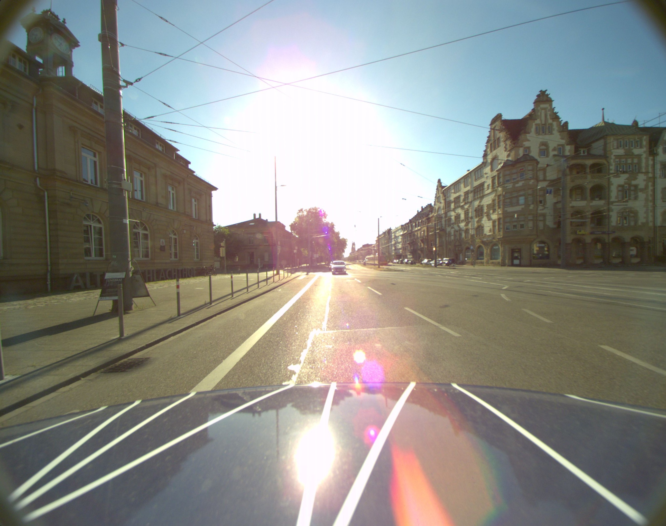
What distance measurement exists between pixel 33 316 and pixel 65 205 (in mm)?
8470

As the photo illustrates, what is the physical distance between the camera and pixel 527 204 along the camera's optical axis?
33.4 metres

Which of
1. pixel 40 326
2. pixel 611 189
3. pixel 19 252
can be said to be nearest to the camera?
pixel 40 326

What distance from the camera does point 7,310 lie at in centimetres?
799

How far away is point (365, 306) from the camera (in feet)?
28.0

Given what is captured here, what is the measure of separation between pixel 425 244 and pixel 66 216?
2491 inches

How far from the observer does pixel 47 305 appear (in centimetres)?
888

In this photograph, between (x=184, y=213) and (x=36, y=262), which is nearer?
(x=36, y=262)

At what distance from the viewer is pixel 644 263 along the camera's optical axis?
27946mm

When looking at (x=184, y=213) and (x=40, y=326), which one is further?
(x=184, y=213)

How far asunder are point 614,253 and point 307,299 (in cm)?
4934

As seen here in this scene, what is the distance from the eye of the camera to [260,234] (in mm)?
54874

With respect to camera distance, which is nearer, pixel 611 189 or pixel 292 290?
pixel 292 290

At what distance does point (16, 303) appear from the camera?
363 inches

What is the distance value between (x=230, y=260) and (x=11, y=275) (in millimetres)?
45611

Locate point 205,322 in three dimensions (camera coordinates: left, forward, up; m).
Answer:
(3.65, 6.63, -1.62)

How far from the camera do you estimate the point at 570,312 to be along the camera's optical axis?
22.5 feet

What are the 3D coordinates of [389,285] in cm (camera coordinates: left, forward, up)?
(-356, 1517, -130)

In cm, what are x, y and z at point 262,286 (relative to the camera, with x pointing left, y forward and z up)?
(476, 1542, -137)

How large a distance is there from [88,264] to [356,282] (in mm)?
16410

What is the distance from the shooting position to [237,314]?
7871 mm

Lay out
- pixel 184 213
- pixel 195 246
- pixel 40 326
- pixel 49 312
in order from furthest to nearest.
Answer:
pixel 195 246, pixel 184 213, pixel 49 312, pixel 40 326

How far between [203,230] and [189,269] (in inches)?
232
